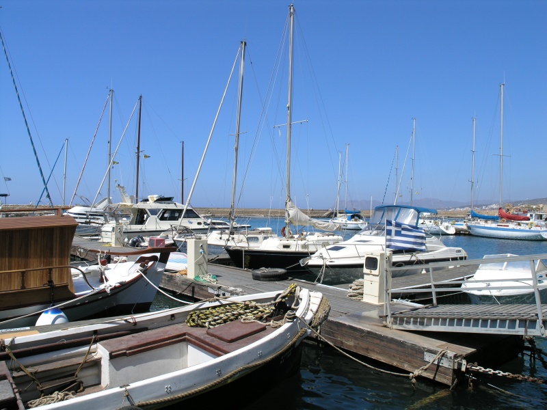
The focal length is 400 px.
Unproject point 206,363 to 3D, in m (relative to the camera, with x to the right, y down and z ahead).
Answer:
(-0.79, 1.87, 4.74)

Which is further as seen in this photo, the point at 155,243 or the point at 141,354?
the point at 155,243

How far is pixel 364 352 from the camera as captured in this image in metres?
7.77

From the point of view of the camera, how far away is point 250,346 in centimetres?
531

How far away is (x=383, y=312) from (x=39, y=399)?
6562mm

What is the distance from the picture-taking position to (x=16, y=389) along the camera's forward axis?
4285mm

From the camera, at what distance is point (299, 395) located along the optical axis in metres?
6.85

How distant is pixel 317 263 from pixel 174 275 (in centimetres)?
542

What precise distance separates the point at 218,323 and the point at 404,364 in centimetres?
345

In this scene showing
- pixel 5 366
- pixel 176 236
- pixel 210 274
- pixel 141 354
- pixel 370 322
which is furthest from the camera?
pixel 176 236

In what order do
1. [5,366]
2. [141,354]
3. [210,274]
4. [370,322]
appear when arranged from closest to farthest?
[5,366] < [141,354] < [370,322] < [210,274]

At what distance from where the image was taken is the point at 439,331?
7.45 m

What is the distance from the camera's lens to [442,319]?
7.16 meters

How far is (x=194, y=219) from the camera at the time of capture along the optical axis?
30438mm

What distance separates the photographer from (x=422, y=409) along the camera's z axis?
620cm

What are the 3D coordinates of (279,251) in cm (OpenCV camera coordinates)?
(29, 210, 1805)

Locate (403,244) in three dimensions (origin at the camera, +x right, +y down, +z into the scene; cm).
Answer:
(487, 148, 1512)

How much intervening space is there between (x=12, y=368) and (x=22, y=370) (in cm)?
14

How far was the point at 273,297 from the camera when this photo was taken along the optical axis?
26.9 feet

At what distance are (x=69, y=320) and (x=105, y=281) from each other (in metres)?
2.17

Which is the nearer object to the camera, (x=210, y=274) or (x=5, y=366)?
(x=5, y=366)

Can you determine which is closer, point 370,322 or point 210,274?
point 370,322

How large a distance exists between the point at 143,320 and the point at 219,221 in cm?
2455
